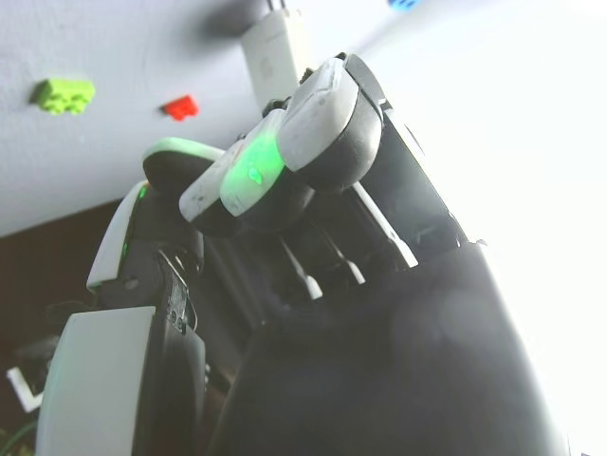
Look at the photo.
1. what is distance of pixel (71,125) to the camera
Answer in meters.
0.310 m
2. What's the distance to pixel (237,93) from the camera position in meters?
0.417 m
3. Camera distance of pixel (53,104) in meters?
0.246 m
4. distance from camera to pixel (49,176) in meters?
0.398 m
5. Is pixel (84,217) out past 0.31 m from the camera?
yes
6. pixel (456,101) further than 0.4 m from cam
yes
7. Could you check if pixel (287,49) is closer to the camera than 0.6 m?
yes
